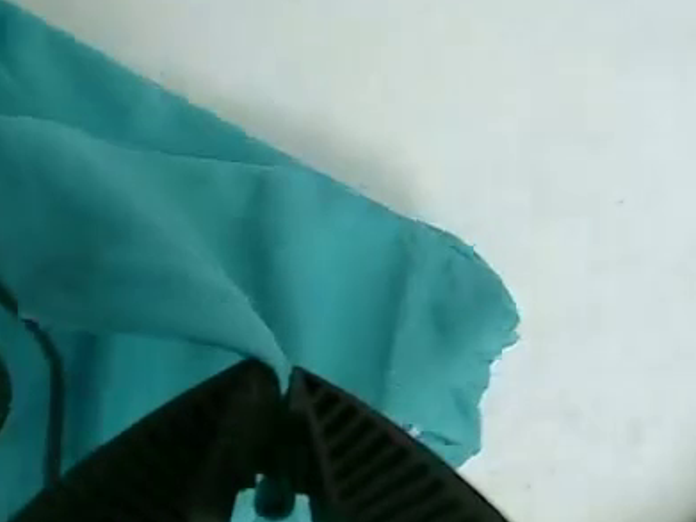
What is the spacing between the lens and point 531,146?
22.9 cm

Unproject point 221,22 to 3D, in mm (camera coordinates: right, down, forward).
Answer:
(-35, -66, 221)

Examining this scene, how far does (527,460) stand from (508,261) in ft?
0.189

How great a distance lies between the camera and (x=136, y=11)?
0.219 m

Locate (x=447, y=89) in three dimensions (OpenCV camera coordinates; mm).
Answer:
(28, -48, 226)

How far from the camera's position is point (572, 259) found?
0.230m

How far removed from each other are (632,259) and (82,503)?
0.587 ft

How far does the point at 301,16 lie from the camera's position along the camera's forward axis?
0.223 m

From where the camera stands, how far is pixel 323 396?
12.7 centimetres

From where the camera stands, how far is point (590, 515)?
233 mm

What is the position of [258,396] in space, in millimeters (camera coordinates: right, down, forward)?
(-14, 22, 128)

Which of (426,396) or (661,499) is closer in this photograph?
(426,396)

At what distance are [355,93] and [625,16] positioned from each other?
0.079 m

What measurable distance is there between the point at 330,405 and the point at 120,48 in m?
0.139

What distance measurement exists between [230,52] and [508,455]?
138mm

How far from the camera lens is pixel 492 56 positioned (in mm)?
227

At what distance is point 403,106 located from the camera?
0.740ft

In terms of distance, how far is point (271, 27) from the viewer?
222 millimetres

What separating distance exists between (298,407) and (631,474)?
5.75 inches
